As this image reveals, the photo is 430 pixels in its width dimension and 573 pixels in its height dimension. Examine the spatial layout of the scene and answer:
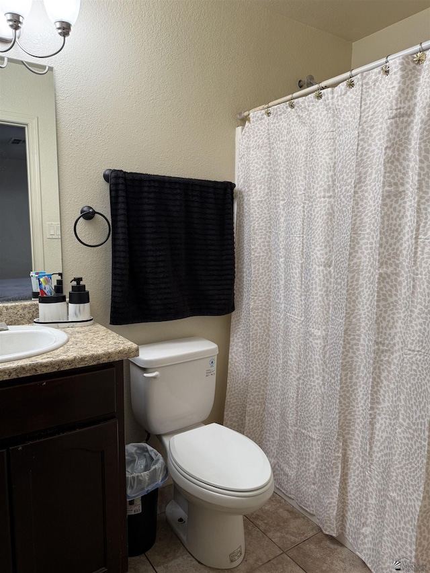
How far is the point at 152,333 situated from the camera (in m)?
1.92

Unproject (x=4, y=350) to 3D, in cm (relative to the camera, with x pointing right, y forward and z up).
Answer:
(-72, 135, -22)

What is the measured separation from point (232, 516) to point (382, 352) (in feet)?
2.85

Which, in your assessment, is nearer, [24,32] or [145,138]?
[24,32]

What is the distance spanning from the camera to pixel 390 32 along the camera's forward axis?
7.27 ft

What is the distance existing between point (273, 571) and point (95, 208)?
164 cm

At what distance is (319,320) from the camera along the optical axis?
5.61ft

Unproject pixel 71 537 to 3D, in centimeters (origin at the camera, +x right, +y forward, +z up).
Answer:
(-45, 123, -78)

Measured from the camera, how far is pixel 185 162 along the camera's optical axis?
1.93 meters

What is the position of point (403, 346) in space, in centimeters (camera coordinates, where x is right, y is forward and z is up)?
(67, 140, -21)

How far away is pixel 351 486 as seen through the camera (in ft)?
5.30

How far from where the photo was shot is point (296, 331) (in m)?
1.83

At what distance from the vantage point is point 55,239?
1.62 meters

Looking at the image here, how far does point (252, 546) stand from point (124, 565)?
1.93 ft

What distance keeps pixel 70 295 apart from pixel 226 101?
1253 millimetres

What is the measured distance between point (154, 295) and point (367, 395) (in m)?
0.97

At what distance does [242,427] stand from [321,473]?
54cm

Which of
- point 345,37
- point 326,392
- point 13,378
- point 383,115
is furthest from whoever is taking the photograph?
point 345,37

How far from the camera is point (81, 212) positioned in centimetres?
166

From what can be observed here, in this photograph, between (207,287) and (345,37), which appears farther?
(345,37)

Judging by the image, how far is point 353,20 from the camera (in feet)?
7.13

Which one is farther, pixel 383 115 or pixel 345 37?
pixel 345 37

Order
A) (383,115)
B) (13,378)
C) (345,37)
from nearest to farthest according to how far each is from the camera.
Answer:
(13,378) → (383,115) → (345,37)
